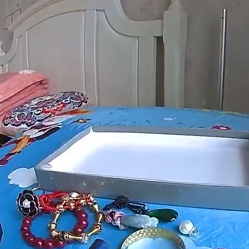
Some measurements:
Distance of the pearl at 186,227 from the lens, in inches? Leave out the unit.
8.1
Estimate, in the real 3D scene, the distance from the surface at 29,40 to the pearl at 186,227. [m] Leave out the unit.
1.583
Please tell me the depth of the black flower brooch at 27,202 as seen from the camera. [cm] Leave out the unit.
25.2
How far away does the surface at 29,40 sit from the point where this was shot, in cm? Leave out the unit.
147.0
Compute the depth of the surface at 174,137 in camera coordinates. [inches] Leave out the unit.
15.9
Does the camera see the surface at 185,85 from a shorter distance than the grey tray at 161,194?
no
